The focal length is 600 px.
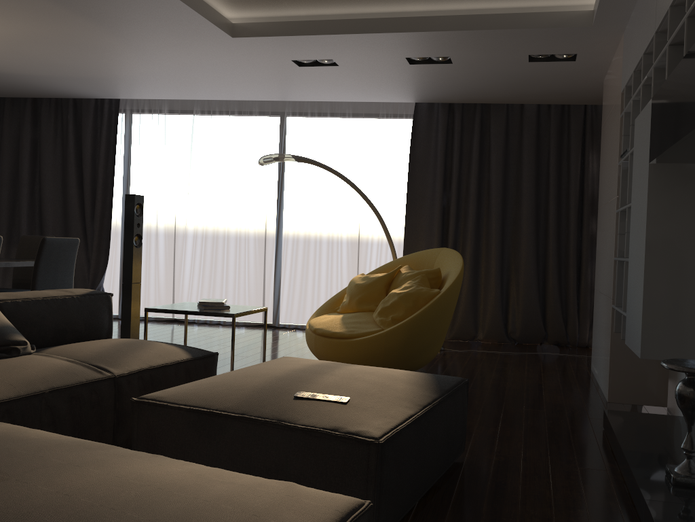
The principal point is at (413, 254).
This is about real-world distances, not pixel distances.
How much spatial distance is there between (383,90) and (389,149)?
1.04 metres

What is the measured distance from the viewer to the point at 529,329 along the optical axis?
636cm

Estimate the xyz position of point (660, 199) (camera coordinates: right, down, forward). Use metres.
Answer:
(1.21, -0.27, 2.92)

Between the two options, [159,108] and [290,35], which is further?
[159,108]

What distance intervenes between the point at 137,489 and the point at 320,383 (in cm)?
106

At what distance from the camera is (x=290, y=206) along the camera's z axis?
22.5 ft

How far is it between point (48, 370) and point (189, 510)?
1.60m

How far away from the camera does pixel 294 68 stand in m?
5.16

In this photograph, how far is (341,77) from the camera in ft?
17.7

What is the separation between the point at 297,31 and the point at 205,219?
3.32m

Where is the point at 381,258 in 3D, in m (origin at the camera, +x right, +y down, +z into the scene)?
(-0.36, 0.04, 6.76)

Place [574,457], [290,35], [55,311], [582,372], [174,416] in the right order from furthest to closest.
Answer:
1. [582,372]
2. [290,35]
3. [55,311]
4. [574,457]
5. [174,416]

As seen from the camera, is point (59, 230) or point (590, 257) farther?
point (59, 230)

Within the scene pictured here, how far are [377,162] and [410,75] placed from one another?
63.0 inches

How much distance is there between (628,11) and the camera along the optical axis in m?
3.67

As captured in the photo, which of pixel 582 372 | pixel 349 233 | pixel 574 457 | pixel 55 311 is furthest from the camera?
pixel 349 233

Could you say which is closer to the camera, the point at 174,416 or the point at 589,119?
the point at 174,416

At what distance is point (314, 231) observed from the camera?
687 cm

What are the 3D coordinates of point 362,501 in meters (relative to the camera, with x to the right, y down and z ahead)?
(-0.12, 0.59, 1.44)

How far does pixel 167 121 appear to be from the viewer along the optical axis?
7.00 meters

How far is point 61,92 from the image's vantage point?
6.38 m

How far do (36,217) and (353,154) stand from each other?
3.83m

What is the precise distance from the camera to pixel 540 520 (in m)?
2.23
